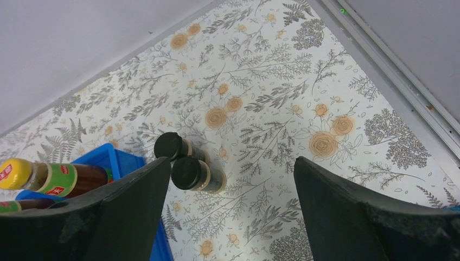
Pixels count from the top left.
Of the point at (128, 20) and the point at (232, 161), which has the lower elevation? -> point at (232, 161)
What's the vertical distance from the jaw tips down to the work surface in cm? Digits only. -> 22.0
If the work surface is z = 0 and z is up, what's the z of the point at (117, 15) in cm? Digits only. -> 7.6
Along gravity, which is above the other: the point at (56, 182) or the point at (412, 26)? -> point at (56, 182)
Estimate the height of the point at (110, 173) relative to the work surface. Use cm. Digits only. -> 8.0
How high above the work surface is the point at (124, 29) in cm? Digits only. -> 4.3
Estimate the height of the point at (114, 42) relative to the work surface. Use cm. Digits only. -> 3.2
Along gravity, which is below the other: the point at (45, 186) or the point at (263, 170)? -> point at (263, 170)
